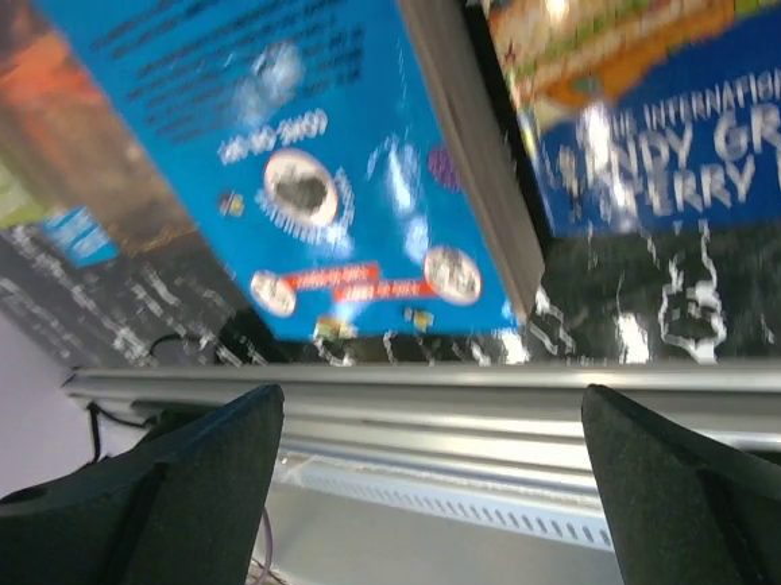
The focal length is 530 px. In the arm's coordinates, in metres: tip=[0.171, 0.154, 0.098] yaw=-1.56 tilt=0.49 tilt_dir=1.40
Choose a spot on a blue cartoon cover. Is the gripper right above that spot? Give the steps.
Blue cartoon cover: at (283, 115)
Spot straight below the gripper: (503, 286)
Error right in the image ~ -0.075 m
Error up in the image ~ 0.050 m
Image right, in the arm's axes = (cos(yaw), sin(yaw)) = (cos(-1.56), sin(-1.56)) = (0.011, -1.000)
Image up, in the arm's axes = (-sin(yaw), cos(yaw)) = (1.000, 0.011)
Move = error right * image right + error up * image up = -0.075 * (0.011, -1.000) + 0.050 * (1.000, 0.011) = (0.049, 0.076) m
Target = tip + move = (0.171, 0.154) + (0.049, 0.076) = (0.220, 0.230) m
Length of the move = sqrt(0.049**2 + 0.076**2) = 0.090 m
Lined up (within 0.02 m)? 0.090 >= 0.02, so no
